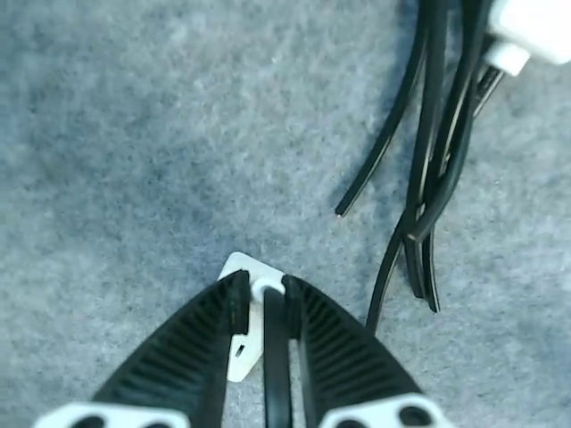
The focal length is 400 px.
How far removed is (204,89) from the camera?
5.65 inches

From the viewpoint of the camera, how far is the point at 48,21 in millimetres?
138

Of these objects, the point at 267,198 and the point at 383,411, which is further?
the point at 267,198

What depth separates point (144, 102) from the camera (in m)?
0.147

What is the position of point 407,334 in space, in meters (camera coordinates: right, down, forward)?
(0.050, 0.053, 0.178)

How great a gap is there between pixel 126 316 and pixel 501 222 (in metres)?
0.166

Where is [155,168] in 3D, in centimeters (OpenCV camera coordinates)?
(-5.4, -1.8, 15.6)

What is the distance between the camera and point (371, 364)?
9.1cm

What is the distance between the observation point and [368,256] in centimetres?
16.4

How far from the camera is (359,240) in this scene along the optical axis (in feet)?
0.532

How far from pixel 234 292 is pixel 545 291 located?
0.129m

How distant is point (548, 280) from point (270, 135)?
0.125 meters

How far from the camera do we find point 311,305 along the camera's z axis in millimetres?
116

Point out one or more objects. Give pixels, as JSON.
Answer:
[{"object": "white plug", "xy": [245, 264]}]

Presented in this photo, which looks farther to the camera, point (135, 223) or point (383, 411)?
point (135, 223)

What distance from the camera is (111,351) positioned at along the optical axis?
194 millimetres

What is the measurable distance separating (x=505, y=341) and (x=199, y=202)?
0.471ft
